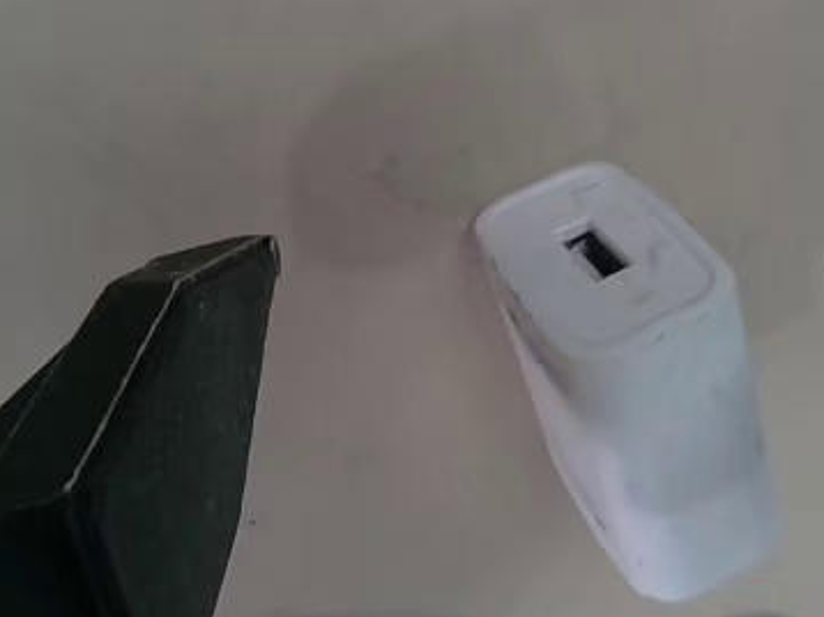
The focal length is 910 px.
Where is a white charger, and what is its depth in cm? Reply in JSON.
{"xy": [638, 374], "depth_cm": 9.5}
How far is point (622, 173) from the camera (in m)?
0.13
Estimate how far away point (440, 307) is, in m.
0.14
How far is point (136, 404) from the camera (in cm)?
6.6
